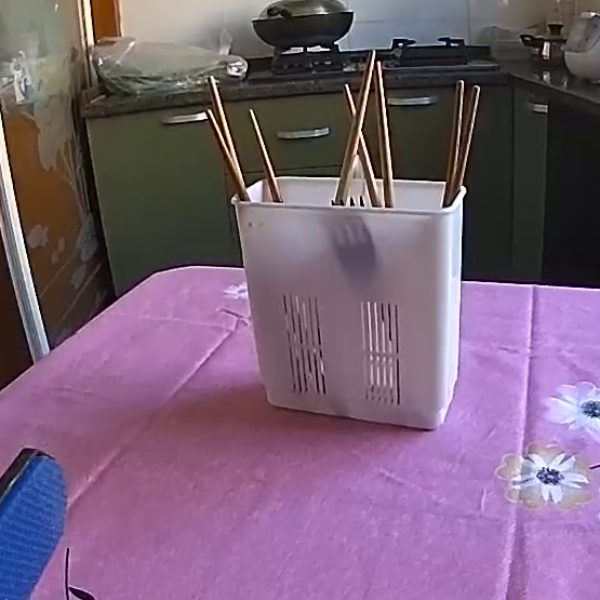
Taking the wok as the reference, is the white slotted utensil holder @ <356, 304> closer or farther from the camera's point of view?
closer
If a person carried the wok to the pink flowered cloth @ <334, 536>, would they be moving it farther from the camera or closer to the camera?
closer
Does the white slotted utensil holder @ <356, 304> measure under 60 mm across?
No
Which vertical direction in the image is the wok from the white slotted utensil holder @ <356, 304>? Answer up or down.
up
In this photo, which way must the pink flowered cloth @ <334, 536> travel vertically to reach the white slotted utensil holder @ <356, 304>: up or down?
up
